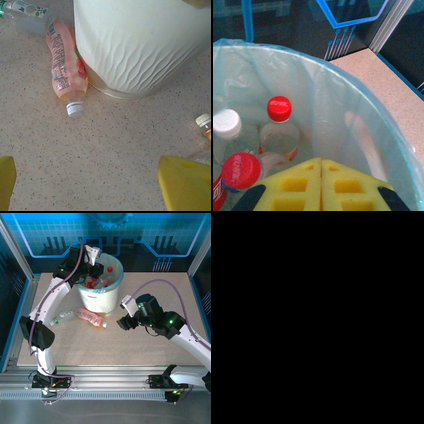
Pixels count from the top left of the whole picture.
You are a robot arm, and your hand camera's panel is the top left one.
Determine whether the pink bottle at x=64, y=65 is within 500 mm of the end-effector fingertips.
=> yes
